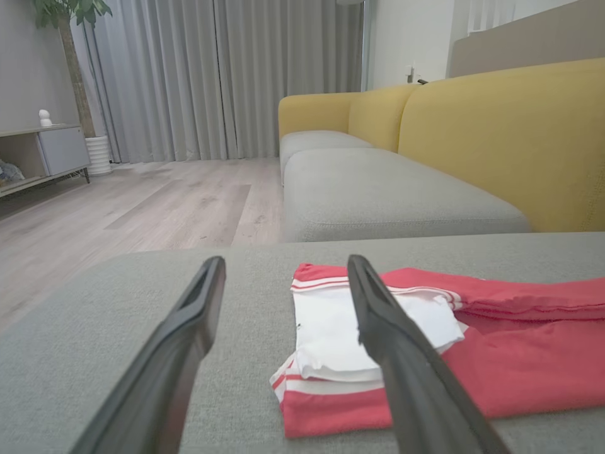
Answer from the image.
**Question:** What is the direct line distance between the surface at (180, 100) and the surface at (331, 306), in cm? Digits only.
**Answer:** 379.2

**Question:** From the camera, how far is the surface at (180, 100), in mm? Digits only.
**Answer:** 3461

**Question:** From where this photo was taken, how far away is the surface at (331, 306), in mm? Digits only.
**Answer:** 286

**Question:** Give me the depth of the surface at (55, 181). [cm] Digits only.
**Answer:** 267.5

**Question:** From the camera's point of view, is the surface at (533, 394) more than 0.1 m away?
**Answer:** yep

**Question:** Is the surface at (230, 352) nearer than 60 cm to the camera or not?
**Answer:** yep

